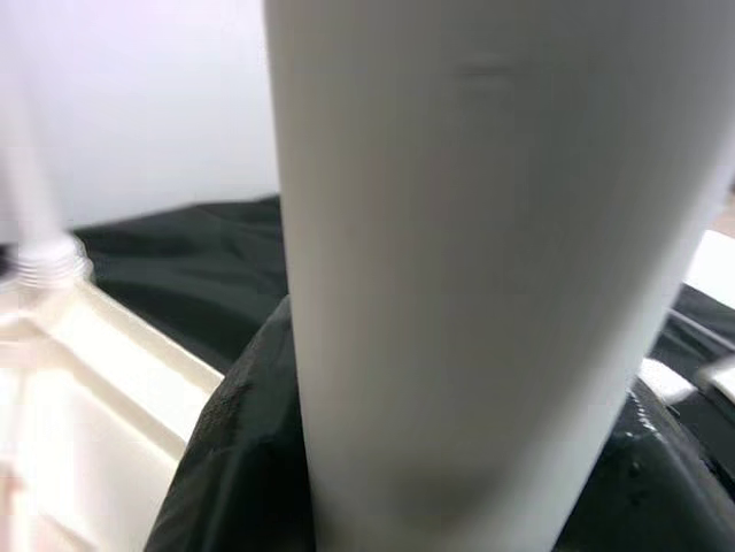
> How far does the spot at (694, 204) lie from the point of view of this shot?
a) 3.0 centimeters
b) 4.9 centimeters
b
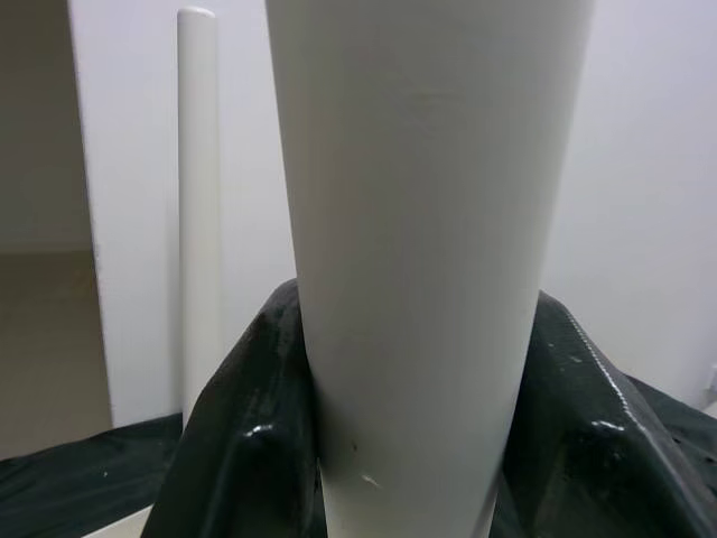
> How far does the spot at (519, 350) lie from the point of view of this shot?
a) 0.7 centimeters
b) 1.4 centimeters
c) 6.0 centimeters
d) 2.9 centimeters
c
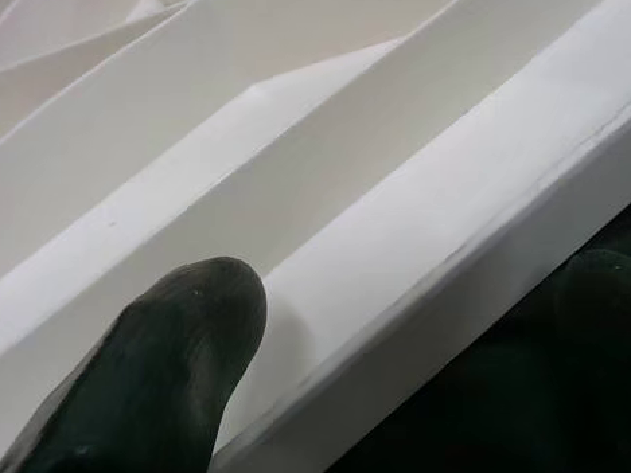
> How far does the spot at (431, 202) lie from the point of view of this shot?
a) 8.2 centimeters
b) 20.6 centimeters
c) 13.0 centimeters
c
